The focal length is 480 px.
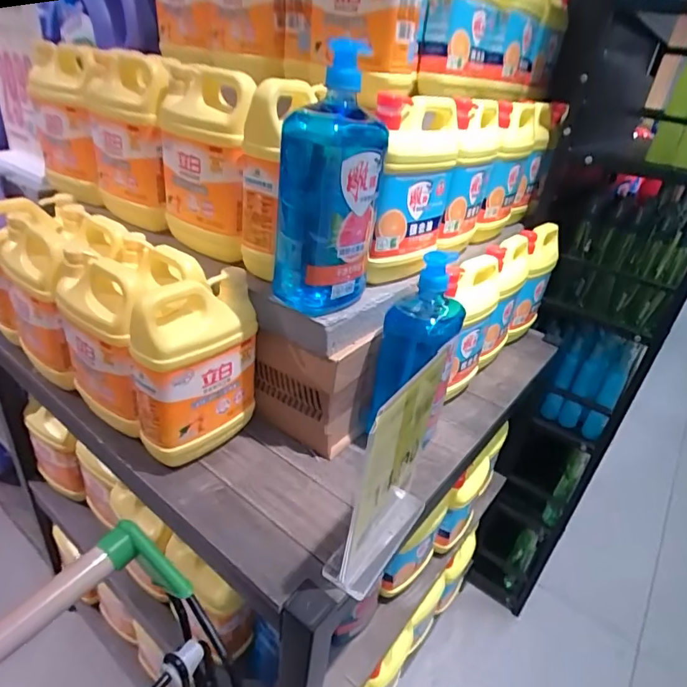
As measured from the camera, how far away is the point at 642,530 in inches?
68.56

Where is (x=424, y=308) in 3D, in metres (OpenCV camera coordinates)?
(0.099, -0.042, 0.579)

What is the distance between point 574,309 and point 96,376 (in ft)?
3.022

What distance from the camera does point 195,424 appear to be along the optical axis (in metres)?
0.564

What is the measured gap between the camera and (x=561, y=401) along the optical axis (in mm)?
1094

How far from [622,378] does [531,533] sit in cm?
51.0

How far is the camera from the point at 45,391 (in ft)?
2.316

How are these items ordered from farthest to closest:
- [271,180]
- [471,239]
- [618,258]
[618,258] > [471,239] > [271,180]

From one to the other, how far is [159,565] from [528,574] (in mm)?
1239

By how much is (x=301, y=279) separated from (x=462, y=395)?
15.24 inches

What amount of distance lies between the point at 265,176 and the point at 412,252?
8.61 inches

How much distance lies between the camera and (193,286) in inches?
20.62

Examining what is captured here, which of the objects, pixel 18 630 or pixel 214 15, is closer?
pixel 18 630

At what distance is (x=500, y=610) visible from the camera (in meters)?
1.393

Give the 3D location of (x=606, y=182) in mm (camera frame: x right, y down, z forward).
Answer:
(590, -361, 1069)

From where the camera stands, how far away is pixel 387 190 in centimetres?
55.6

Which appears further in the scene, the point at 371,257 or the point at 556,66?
the point at 556,66

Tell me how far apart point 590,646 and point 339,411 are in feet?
4.018

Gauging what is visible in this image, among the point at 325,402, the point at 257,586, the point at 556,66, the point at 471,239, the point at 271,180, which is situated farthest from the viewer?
the point at 556,66

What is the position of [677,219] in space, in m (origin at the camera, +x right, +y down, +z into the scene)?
(0.612, -0.226, 0.873)

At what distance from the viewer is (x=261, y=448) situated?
63.5 cm

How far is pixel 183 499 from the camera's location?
21.41 inches

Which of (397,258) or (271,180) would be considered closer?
(271,180)
